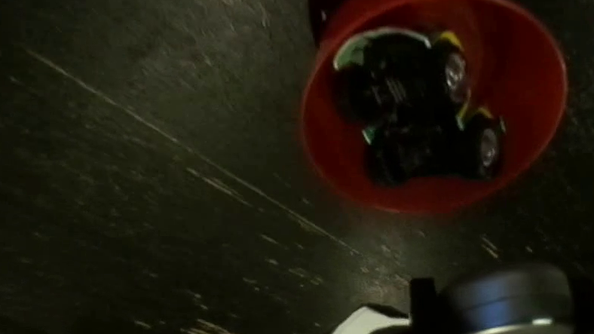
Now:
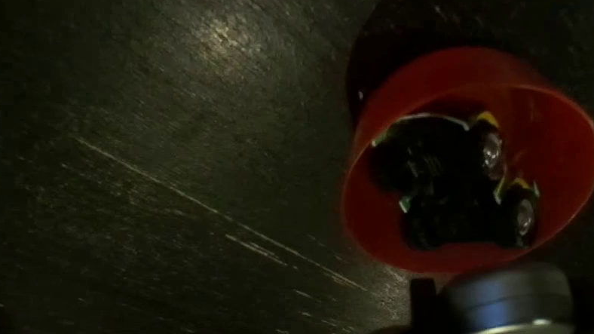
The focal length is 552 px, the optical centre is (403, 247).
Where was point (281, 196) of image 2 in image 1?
[243, 127]
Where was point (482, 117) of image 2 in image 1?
[445, 36]
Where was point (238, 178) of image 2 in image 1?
[198, 104]
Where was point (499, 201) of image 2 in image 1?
[462, 127]
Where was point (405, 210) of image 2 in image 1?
[369, 141]
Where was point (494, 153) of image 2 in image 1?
[457, 74]
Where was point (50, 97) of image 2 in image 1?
out of view
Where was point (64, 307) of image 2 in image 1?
[19, 242]
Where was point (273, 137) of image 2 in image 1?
[233, 59]
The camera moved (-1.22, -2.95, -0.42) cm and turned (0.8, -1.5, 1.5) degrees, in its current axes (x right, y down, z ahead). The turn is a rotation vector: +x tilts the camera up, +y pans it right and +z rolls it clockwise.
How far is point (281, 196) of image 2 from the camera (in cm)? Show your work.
Same point in image 1: (243, 127)
Lens distortion: small
Corrected for the turn = (243, 127) rotated by (-0.8, 1.5, -1.5) degrees = (256, 140)
Parallax in y = 140 - 196 = -56 px
Pixels from centre = 140 - 247 = -107 px
Depth = (focal length × move down - pixels from centre × move ahead) / parallax = (552 × (-2.95) - (-107) × (-0.42)) / (-56) = (-1628.4 - 44.94) / (-56) = -1673.34 / (-56) = 29.9 cm
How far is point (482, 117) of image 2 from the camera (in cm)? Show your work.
Same point in image 1: (445, 36)
Lens distortion: small
Corrected for the turn = (445, 36) rotated by (-0.8, 1.5, -1.5) degrees = (454, 43)
Parallax in y = 43 - 117 = -74 px
Pixels from centre = 43 - 247 = -204 px
Depth = (focal length × move down - pixels from centre × move ahead) / parallax = (552 × (-2.95) - (-204) × (-0.42)) / (-74) = (-1628.4 - 85.68) / (-74) = -1714.08 / (-74) = 23.2 cm
